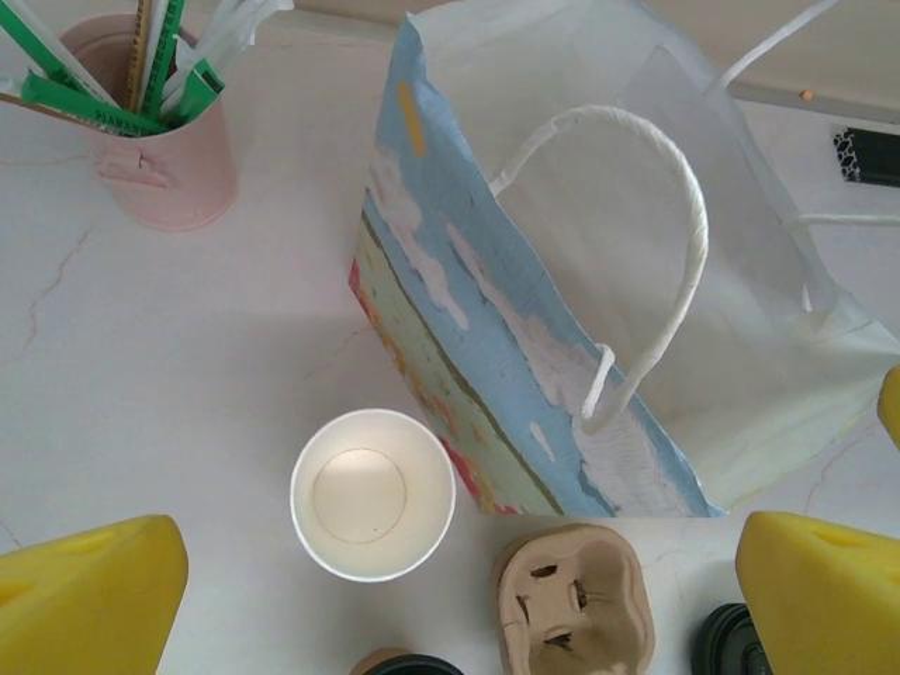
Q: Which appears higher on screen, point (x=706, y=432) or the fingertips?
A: Point (x=706, y=432).
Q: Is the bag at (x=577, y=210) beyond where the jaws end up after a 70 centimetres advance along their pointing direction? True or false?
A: False.
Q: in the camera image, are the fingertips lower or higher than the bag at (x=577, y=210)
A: Lower.
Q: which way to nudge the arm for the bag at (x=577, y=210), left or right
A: Right.
